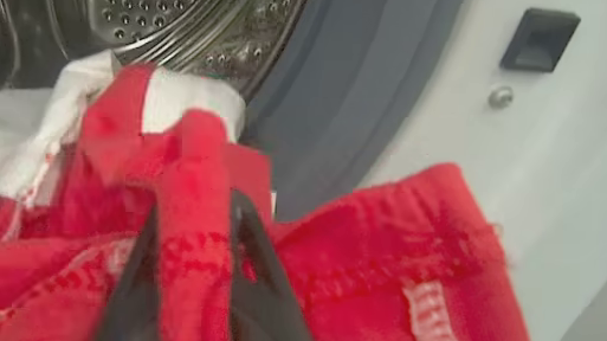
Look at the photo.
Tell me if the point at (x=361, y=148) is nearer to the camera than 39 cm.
yep
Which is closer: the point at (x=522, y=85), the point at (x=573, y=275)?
the point at (x=522, y=85)
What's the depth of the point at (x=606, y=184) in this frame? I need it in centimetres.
24.5 cm
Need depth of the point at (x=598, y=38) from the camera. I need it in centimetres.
21.5 cm
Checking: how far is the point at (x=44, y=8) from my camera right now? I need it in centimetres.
45.5 cm
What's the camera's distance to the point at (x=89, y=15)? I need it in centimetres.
47.5 cm
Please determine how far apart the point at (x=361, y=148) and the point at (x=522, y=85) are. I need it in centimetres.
6.3 cm
